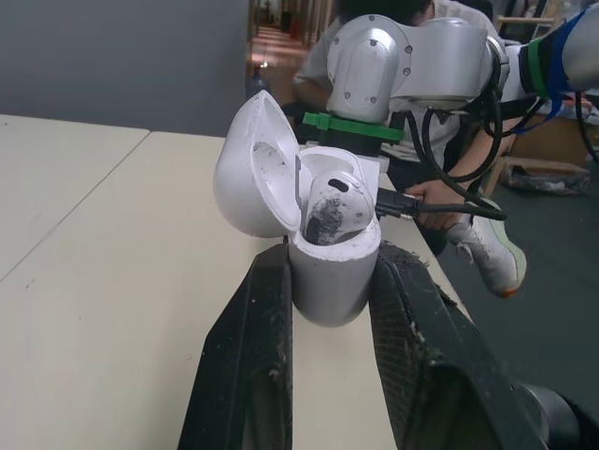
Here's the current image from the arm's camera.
which is nearer, point (488, 110) or point (325, 271)
point (325, 271)
Can you tell how far point (463, 75) is from the camera (cm)? Leave out the unit.
23.4
Looking at this photo, is point (335, 89) farther from the camera than point (423, 319)? Answer yes or no.
Yes
Estimate depth: point (365, 199). [cm] Leave out the unit.
8.1
distance from point (423, 319) to point (425, 278) (cm)? Leave out the unit.
1.2
Next, the distance between point (488, 110) and point (463, 75). [cm] Leave out the unit.
8.2
Distance of point (425, 278) from the lens (cm)? Leave out the unit.
7.4
